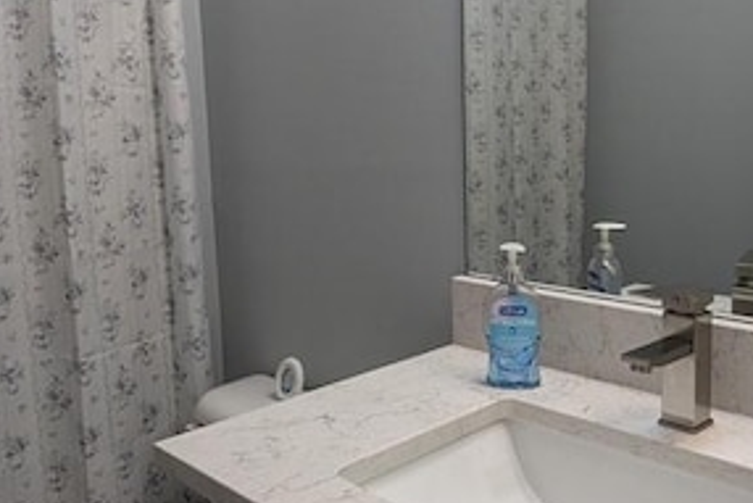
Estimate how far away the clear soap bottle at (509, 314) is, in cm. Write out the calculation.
Edges: (513, 241), (513, 389)
Real span ≈ 20.8 cm
Span in the image = 389 - 241 = 148 px
Focal length ≈ 800 px
Depth = focal length · real span / span in the image = 800 · 20.8 / 148 = 112.4 cm
